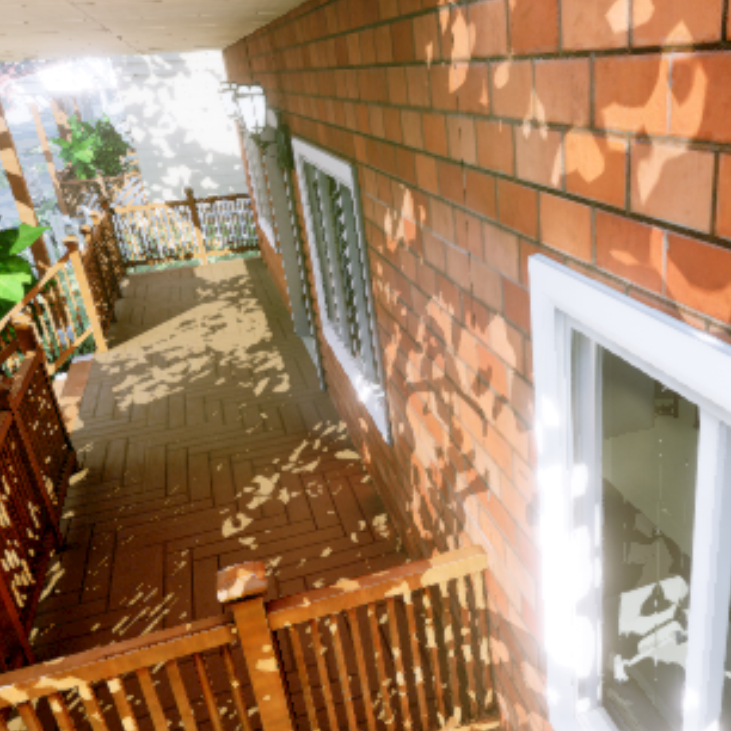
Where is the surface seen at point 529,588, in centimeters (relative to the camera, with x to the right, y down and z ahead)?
(50, 67, 220)

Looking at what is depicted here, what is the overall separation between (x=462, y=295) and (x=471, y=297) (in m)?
0.09

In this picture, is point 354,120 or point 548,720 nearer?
point 548,720

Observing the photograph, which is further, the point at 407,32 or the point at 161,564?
the point at 161,564

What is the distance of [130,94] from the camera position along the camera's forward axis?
18586 millimetres

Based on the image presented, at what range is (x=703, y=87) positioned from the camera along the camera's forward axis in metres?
1.02

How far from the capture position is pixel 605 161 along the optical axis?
1.32 m

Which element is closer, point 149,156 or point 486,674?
point 486,674

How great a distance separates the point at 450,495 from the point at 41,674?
4.77ft

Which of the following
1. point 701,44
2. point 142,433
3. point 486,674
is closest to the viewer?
point 701,44

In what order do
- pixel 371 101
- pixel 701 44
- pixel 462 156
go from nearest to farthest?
1. pixel 701 44
2. pixel 462 156
3. pixel 371 101

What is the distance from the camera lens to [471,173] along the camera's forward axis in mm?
2030

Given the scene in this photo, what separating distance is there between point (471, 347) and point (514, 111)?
0.82 meters

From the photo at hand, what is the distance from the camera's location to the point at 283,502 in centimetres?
503

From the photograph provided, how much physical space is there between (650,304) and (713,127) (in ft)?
1.08

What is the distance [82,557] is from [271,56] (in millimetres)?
3618

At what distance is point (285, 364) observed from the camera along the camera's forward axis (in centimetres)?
747

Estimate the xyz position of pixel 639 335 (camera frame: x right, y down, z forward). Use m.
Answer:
(0.47, -0.05, 1.25)

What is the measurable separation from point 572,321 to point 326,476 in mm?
3844

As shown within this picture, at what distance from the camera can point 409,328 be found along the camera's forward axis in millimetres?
3113

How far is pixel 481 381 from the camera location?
2.29m

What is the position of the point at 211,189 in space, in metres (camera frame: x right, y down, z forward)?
(-3.45, -4.13, 19.53)

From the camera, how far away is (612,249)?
1.35 meters
